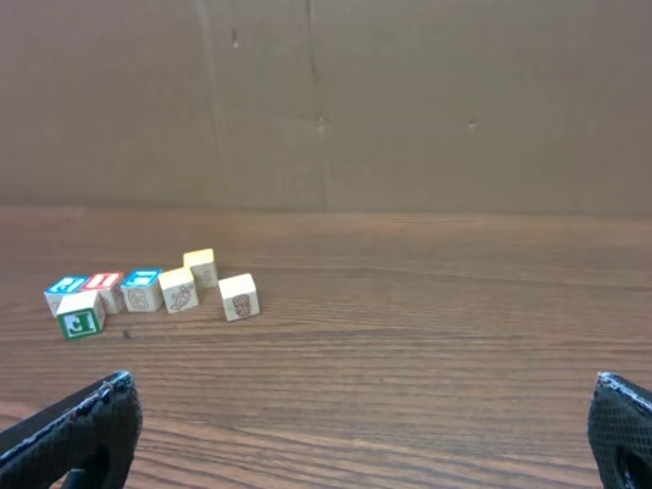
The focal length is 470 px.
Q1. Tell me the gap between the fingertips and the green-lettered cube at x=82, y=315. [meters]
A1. about 0.409 metres

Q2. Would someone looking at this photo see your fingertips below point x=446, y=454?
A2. no

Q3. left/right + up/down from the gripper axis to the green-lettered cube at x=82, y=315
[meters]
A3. left by 0.252 metres and down by 0.173 metres

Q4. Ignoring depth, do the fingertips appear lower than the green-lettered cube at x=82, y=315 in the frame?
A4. yes

